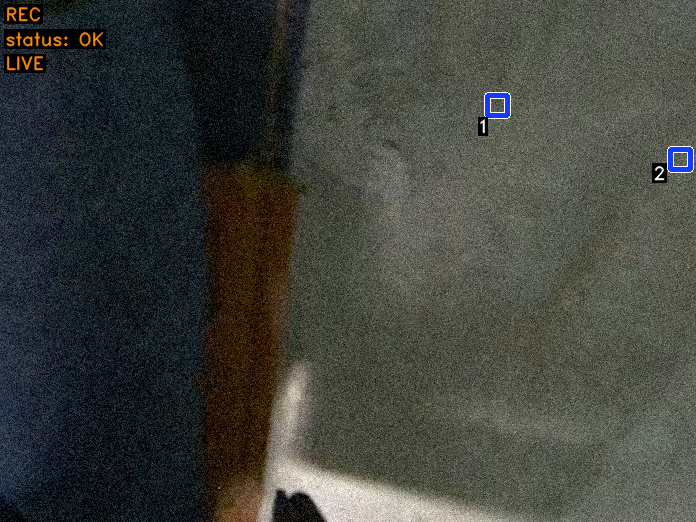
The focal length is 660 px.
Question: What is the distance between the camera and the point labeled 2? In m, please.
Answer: 0.090

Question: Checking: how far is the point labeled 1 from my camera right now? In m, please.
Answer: 0.088

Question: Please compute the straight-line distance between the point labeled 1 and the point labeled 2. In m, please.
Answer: 0.020

